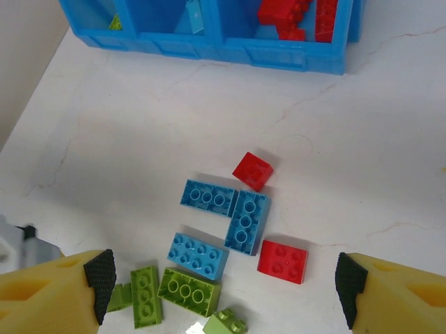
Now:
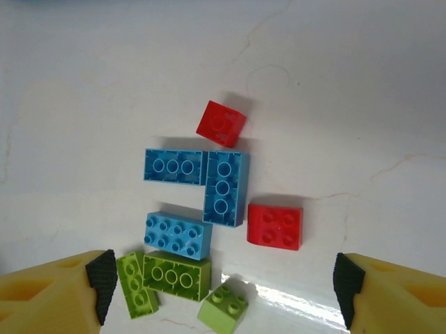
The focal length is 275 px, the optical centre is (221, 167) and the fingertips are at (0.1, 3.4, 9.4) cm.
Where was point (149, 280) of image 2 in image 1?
[164, 291]
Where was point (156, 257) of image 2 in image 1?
[176, 271]
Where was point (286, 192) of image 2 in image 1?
[296, 235]
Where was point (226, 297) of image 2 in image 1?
[231, 317]
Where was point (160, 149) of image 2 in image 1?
[199, 182]
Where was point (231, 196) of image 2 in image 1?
[250, 230]
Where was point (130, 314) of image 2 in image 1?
[134, 324]
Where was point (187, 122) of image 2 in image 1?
[224, 165]
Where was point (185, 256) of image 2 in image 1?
[201, 274]
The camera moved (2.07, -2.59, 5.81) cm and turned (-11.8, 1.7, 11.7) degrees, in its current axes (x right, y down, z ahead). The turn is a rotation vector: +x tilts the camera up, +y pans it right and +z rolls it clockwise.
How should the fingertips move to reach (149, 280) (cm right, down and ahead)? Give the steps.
Same point in image 1: (164, 291)
Lens distortion: small
With the camera's turn undone = (164, 291) rotated by (11.8, -1.7, -11.7) degrees = (179, 238)
Disparity in y = 238 - 280 = -42 px
Pixels from centre = 238 - 167 = 71 px
Depth = (focal length * move down - pixels from centre * move ahead) / disparity = (275 * (-2.59) - 71 * 5.81) / (-42) = (-712.25 - 412.51) / (-42) = -1124.76 / (-42) = 26.8 cm
Right of the camera: about -7.1 cm
Down from the camera: about 11.1 cm
Offset = (right, down, depth) - fingertips = (-7.1, 11.1, 26.8) - (0.1, 3.4, 9.4) = (-7.2, 7.7, 17.4) cm
If I closed now, would that point be between the fingertips? no
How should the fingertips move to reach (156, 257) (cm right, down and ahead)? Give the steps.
Same point in image 1: (176, 271)
Lens distortion: small
With the camera's turn undone = (176, 271) rotated by (11.8, -1.7, -11.7) degrees = (186, 218)
Disparity in y = 218 - 257 = -39 px
Pixels from centre = 218 - 167 = 51 px
Depth = (focal length * move down - pixels from centre * move ahead) / disparity = (275 * (-2.59) - 51 * 5.81) / (-39) = (-712.25 - 296.31) / (-39) = -1008.56 / (-39) = 25.9 cm
Right of the camera = (x - centre x) * depth / focal length = (156 - 221) * 25.9 / 275 = -6.1 cm
Down from the camera = (y - centre y) * depth / focal length = (257 - 167) * 25.9 / 275 = 8.5 cm
Offset = (right, down, depth) - fingertips = (-6.1, 8.5, 25.9) - (0.1, 3.4, 9.4) = (-6.2, 5.1, 16.5) cm
If I closed now, would that point be between the fingertips? no
